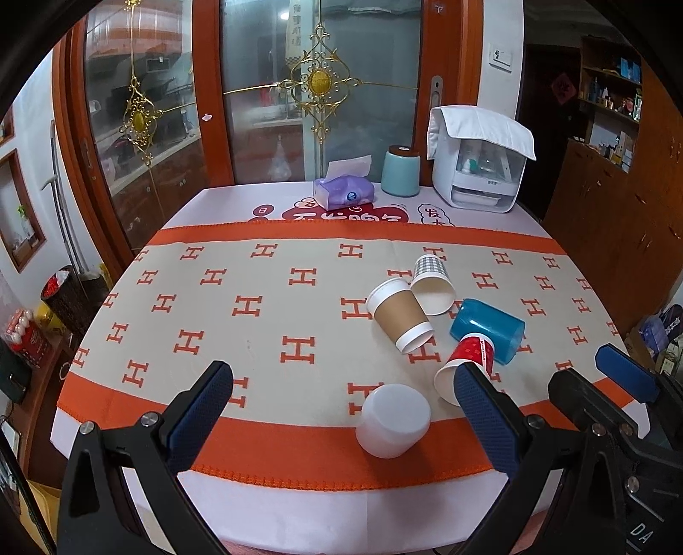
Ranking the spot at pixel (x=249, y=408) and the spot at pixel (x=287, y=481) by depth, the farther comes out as the spot at pixel (x=249, y=408).
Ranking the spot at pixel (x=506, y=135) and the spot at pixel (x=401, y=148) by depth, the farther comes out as the spot at pixel (x=401, y=148).
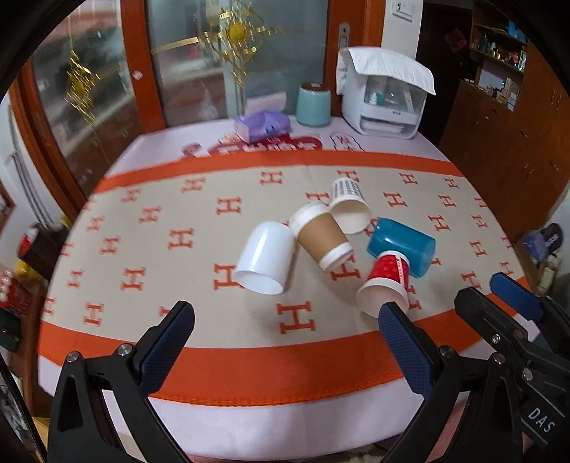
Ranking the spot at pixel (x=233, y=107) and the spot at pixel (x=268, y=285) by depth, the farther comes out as the spot at pixel (x=233, y=107).
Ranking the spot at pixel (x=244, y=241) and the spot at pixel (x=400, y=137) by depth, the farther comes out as the spot at pixel (x=400, y=137).
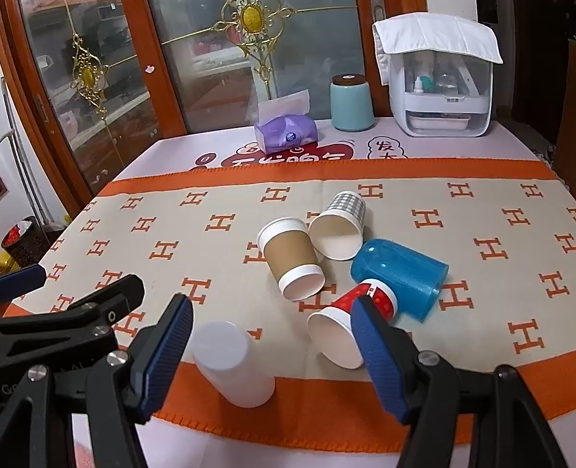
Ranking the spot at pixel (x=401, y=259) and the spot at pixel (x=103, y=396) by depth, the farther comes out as the spot at pixel (x=401, y=259).
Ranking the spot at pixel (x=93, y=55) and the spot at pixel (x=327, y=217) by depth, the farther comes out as the spot at pixel (x=93, y=55).
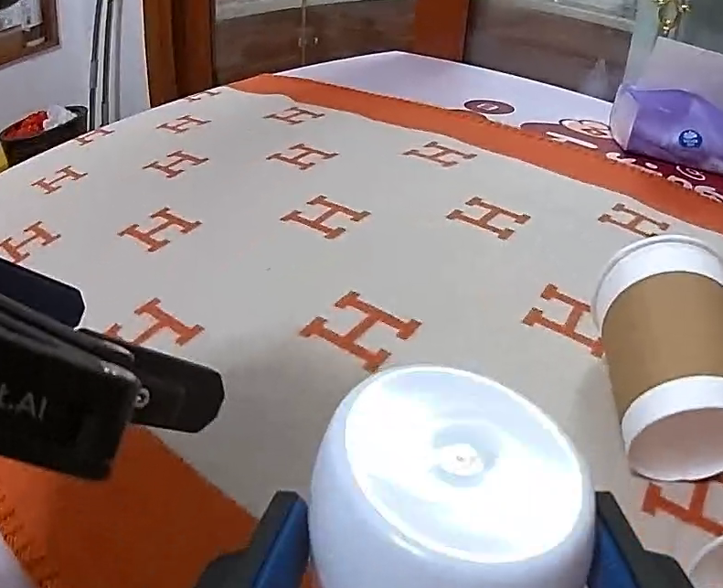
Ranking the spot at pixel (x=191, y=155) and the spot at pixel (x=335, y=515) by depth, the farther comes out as the spot at pixel (x=191, y=155).
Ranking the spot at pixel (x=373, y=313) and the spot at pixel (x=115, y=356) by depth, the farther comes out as the spot at pixel (x=373, y=313).
